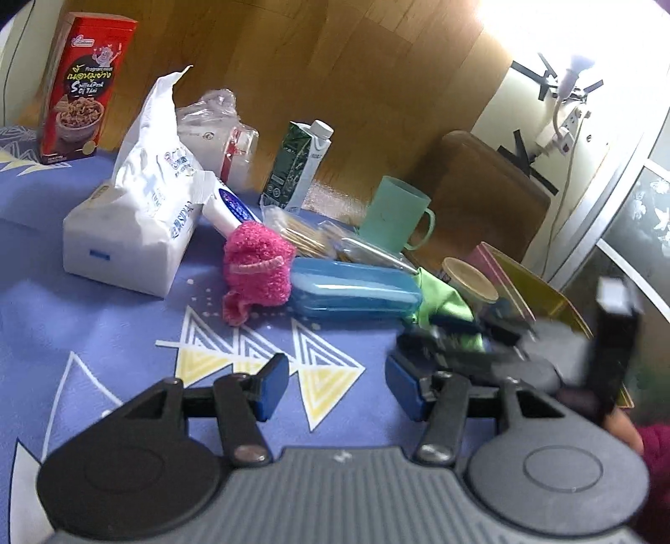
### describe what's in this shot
A wrist or hand-held gripper view of a table with a blue patterned cloth, holding a tissue pack, a carton, a mug, a fuzzy pink item, a blue case and other household items, with another black device at the right.

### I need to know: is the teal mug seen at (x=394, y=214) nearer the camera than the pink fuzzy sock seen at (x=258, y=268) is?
No.

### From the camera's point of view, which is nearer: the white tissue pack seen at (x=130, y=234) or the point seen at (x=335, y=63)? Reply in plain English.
Pretty sure it's the white tissue pack.

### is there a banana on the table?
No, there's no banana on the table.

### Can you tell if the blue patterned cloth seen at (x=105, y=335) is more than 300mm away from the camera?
No.

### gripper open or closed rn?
Open

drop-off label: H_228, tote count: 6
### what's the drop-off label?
The drop-off label is H_228.

